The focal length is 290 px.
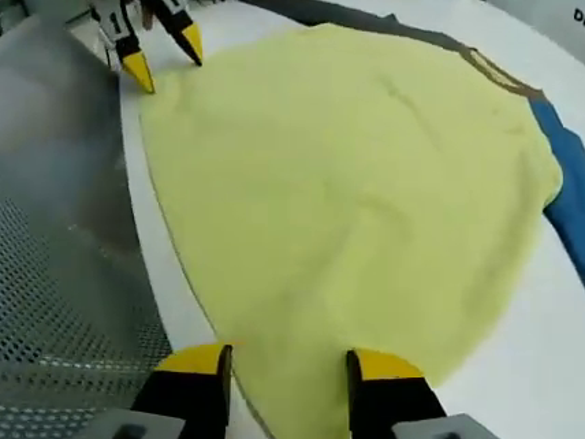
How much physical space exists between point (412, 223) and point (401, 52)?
25.2 cm

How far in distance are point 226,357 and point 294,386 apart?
3.7cm

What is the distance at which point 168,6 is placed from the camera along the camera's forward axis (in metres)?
0.225

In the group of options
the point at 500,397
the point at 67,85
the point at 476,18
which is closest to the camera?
the point at 500,397

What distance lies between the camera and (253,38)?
322mm

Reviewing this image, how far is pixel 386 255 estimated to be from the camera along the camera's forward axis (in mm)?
150

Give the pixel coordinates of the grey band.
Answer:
(364,15)

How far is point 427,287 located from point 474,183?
92 mm

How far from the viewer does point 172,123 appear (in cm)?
22.3

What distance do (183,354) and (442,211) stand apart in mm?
160

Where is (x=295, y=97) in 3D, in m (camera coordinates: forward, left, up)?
(0.232, -0.003, 0.104)

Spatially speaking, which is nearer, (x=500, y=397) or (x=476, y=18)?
(x=500, y=397)

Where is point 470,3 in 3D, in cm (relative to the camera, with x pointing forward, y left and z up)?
(58.2, -56.5, 67.0)

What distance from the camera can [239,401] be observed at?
111mm

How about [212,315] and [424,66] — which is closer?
[212,315]

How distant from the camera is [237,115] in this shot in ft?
0.726

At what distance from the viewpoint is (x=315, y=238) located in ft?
0.516

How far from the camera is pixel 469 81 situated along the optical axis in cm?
24.7
